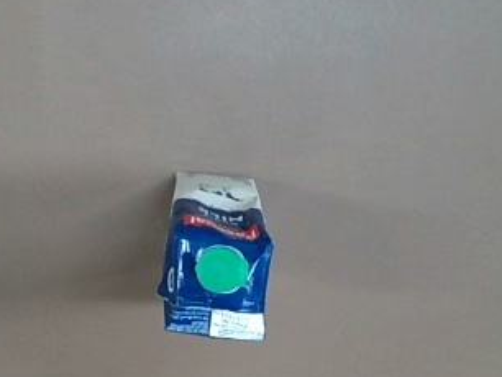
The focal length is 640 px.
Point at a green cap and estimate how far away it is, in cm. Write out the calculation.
Location: (220, 269)
Edges: (196, 268), (248, 268)
Size in the image = 248 - 196 = 52 px
True size: about 3.5 cm
Distance = focal length * true size / size in the image = 640 * 3.5 / 52 = 43.1 cm
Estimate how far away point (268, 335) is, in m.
0.65
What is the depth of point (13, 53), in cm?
58.7
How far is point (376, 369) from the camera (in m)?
0.66
